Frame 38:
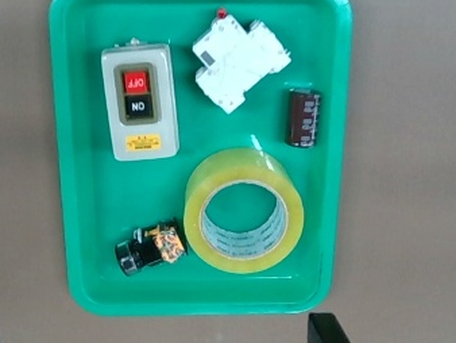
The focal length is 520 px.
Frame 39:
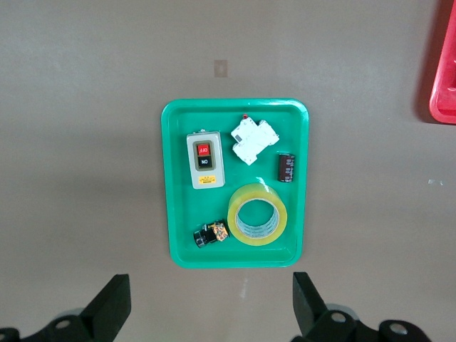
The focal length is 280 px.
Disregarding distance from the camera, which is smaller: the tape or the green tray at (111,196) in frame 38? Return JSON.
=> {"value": "tape"}
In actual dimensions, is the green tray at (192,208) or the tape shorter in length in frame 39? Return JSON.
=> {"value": "tape"}
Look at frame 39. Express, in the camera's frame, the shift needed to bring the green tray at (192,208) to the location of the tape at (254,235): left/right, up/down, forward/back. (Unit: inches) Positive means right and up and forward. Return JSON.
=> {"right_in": 4.7, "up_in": -1.9, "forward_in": -1.1}
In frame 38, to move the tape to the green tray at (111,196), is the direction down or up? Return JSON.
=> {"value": "up"}
